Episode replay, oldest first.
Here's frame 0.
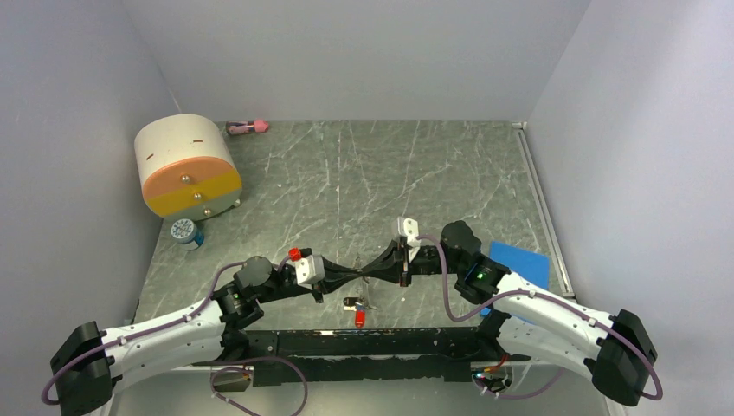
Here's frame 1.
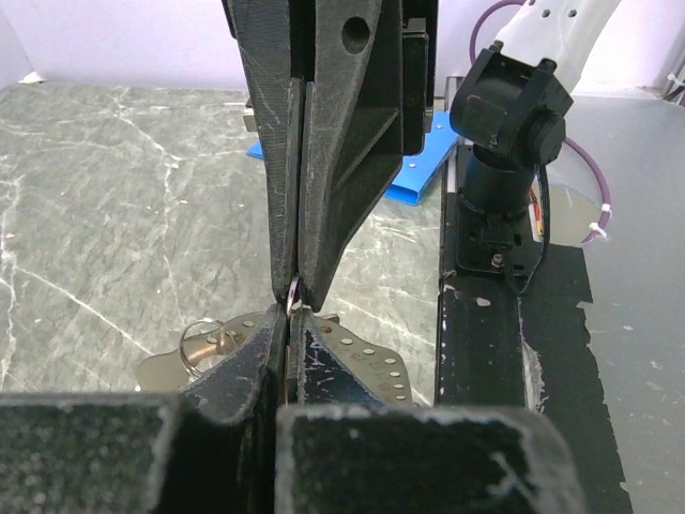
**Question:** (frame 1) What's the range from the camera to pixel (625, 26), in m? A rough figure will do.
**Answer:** ~0.61 m.

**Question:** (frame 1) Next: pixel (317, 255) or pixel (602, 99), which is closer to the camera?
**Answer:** Pixel (317, 255).

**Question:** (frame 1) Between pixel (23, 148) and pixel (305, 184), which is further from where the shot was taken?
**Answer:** Pixel (23, 148).

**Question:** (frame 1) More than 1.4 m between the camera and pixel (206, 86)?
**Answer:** No.

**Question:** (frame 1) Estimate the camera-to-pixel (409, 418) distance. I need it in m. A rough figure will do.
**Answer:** ~0.03 m.

